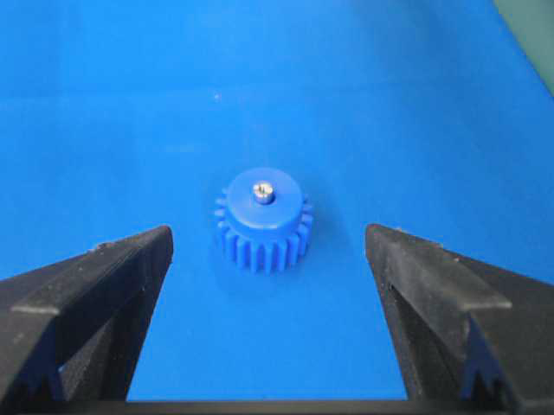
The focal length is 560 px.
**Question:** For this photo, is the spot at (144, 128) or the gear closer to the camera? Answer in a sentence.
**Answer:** For the spot at (144, 128) versus the gear, closer to the camera is the gear.

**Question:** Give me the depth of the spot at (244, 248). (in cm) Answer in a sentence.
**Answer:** The estimated depth of the spot at (244, 248) from the camera is 35.5cm.

